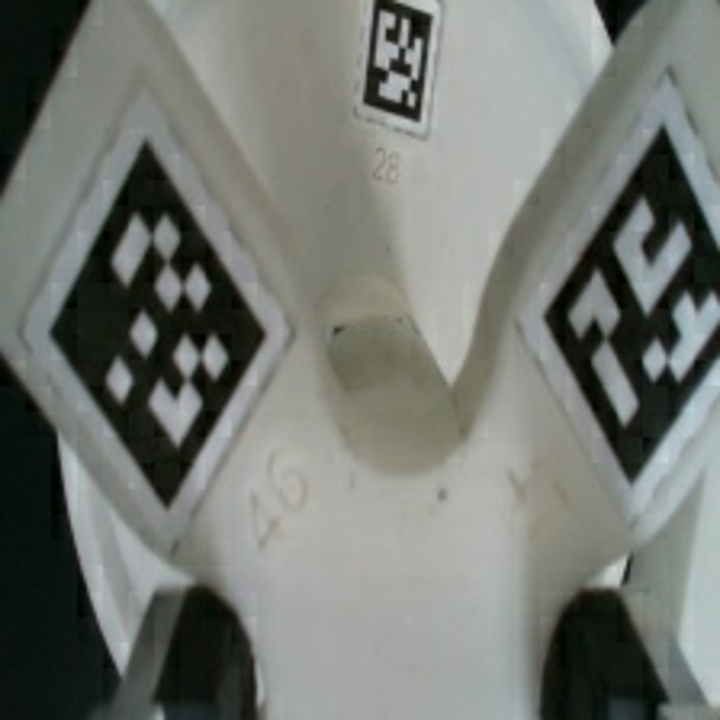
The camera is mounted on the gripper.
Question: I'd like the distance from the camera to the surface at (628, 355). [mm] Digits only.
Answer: 62

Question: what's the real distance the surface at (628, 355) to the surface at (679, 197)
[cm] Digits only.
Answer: 1.2

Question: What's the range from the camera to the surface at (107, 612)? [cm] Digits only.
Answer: 18.0

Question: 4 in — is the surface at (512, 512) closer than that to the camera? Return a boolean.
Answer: True

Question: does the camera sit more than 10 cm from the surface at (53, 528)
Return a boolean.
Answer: True

